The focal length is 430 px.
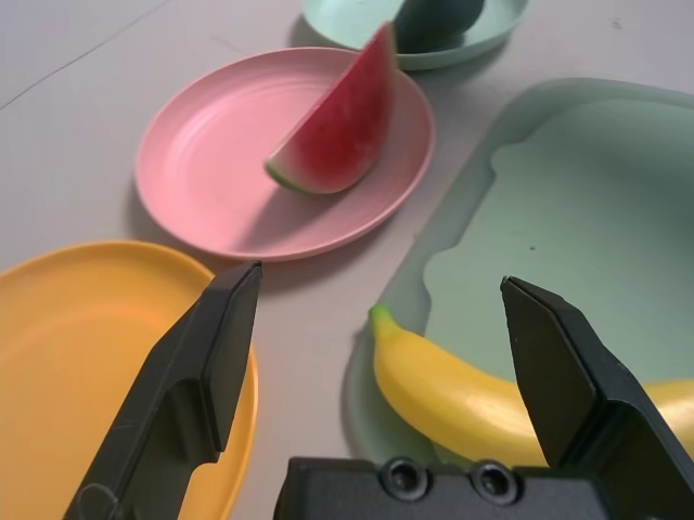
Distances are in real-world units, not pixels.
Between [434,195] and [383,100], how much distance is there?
6.8cm

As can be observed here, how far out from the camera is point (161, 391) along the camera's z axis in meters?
0.075

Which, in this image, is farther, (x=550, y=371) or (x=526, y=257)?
(x=526, y=257)

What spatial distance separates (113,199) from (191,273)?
102mm

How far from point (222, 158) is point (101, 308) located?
129 mm

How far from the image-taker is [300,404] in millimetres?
214

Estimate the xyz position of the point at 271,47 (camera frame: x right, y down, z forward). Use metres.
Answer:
(-0.067, -0.191, 0.378)

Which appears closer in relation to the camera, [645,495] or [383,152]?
[645,495]

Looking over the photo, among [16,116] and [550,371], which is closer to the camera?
[550,371]

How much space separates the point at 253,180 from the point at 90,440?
179 mm

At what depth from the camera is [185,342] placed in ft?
0.281

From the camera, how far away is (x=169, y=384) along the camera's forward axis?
7.6cm

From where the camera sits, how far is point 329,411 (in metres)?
0.211

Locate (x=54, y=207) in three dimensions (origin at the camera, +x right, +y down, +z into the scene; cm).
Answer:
(-20.7, -3.9, 30.1)

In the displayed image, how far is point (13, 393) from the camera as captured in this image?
233 mm

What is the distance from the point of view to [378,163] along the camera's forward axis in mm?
289

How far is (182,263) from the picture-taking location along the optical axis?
253 millimetres

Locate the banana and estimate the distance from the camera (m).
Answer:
(466,400), 0.173 m
